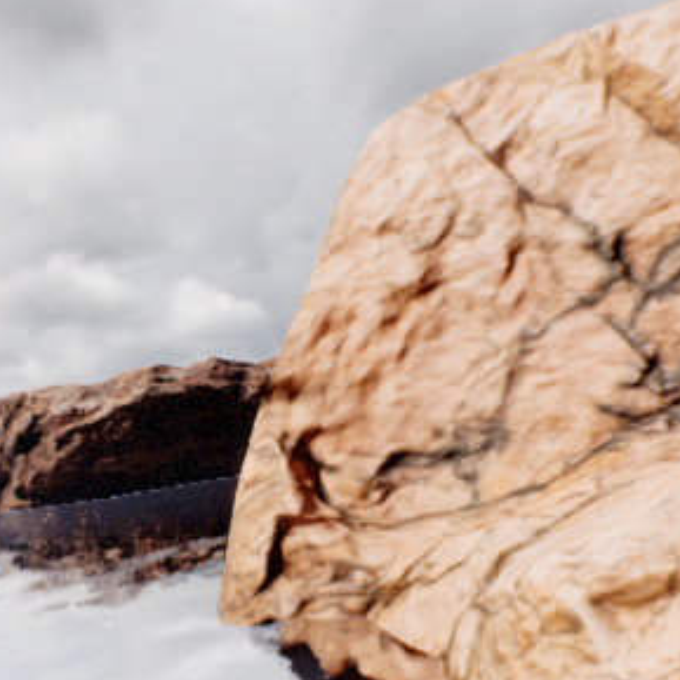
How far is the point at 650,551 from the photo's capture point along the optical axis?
66.2 feet

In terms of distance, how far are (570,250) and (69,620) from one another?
33004 mm

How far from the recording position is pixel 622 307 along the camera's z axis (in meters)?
40.5

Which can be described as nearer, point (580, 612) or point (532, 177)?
point (580, 612)

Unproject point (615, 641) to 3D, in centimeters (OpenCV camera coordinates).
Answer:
(647, 734, 1887)

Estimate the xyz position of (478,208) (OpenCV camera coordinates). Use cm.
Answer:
(739, -717, 4679)

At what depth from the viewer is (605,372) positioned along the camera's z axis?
38.8 metres

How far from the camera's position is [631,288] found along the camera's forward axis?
4059cm

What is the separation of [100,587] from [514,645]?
100ft

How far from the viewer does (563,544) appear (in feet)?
78.4

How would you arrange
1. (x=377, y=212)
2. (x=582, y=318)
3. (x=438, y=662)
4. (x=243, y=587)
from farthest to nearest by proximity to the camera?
(x=377, y=212), (x=582, y=318), (x=243, y=587), (x=438, y=662)

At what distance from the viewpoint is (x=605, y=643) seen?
62.3 ft

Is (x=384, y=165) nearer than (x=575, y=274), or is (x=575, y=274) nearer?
(x=575, y=274)

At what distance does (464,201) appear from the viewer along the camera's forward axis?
47.4 m

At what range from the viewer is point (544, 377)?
132ft

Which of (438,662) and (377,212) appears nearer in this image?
(438,662)

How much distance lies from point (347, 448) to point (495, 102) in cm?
2283

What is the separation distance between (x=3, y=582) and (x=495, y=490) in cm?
3437

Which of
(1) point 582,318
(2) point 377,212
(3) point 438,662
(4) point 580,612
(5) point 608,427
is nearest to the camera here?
(4) point 580,612

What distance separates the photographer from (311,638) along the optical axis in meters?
30.6

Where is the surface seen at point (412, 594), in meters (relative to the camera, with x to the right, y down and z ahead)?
(2.89, 10.63, 31.22)

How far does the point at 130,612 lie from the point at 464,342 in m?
23.4

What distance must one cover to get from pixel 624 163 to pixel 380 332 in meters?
14.6
